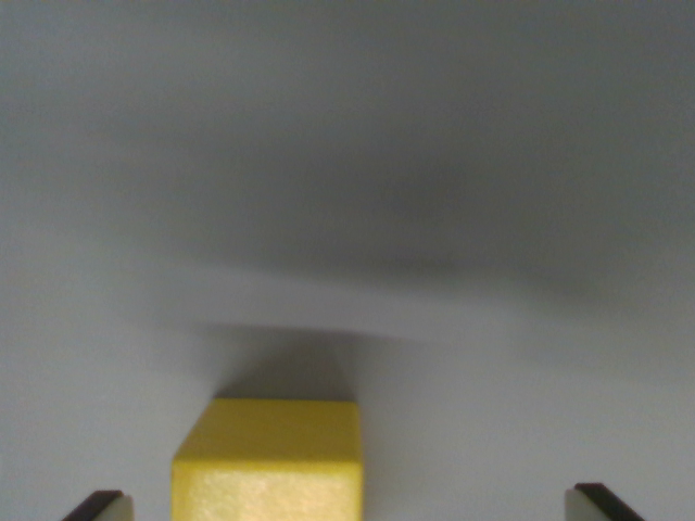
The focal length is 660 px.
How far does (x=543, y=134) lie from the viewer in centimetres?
18.8

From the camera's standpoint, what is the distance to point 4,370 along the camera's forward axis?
0.191 metres

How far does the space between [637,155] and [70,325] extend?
168 mm

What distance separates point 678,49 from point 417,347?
0.111 meters

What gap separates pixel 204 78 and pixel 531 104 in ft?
0.299

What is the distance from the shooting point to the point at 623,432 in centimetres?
19.8

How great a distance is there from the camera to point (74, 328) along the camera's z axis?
0.190 meters

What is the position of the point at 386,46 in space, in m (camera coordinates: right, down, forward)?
(0.009, -0.061, 0.184)

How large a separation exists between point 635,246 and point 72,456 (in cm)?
17.4

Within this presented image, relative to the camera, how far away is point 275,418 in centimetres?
17.8

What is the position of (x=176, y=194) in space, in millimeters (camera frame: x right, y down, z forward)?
(-49, -21, 187)

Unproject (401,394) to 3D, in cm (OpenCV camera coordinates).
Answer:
(1.4, 3.7, 19.5)

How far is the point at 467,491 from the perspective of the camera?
7.83 inches

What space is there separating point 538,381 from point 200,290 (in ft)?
0.334

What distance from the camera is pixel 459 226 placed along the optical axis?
190mm

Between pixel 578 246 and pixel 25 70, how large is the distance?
0.529 ft

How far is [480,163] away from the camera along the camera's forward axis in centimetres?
18.8

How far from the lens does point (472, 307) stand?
0.193 m
